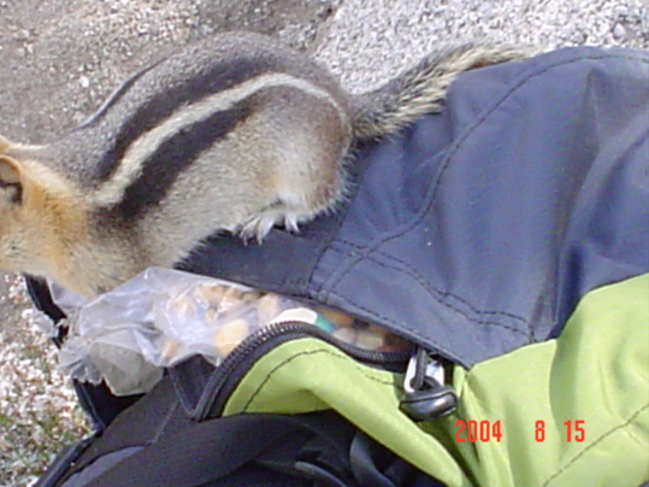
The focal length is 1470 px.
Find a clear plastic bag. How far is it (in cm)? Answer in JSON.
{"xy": [178, 326], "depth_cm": 53.2}
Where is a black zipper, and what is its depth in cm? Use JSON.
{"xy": [269, 342], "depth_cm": 47.2}
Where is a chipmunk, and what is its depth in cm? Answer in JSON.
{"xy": [181, 163], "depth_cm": 58.7}
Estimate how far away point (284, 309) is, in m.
0.512
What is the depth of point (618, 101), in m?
0.544
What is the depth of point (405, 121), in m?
0.585
